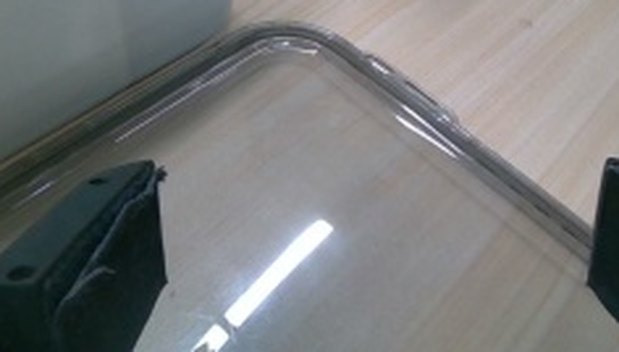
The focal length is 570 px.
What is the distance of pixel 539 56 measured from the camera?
0.715 ft

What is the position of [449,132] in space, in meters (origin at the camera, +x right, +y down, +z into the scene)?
(0.047, -0.015, 0.189)

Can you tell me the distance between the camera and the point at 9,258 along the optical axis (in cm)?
6.8

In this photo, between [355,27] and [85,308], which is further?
[355,27]

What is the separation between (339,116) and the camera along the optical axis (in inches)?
7.42

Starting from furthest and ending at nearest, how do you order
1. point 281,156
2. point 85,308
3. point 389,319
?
1. point 281,156
2. point 389,319
3. point 85,308

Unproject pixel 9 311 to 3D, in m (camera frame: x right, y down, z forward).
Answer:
(-0.033, 0.015, 0.063)

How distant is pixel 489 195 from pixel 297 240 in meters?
0.06

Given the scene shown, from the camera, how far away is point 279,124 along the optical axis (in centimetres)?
18.4

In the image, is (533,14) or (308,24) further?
(533,14)

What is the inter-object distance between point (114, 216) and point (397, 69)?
0.468 feet

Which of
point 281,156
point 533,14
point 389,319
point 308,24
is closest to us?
point 389,319

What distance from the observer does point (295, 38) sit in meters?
0.20

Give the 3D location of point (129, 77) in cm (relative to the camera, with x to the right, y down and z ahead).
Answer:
(-5.5, -3.1, 17.6)

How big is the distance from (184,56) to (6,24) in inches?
2.68

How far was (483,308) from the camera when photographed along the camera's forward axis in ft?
0.52

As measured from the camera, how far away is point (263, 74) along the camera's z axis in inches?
7.63

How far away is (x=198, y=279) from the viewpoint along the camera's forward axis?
15.4 centimetres

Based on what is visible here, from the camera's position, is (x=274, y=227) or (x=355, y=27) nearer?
(x=274, y=227)

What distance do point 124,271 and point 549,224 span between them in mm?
138

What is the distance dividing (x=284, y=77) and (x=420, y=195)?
61 millimetres

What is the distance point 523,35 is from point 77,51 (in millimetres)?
166

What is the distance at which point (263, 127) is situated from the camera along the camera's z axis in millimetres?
183
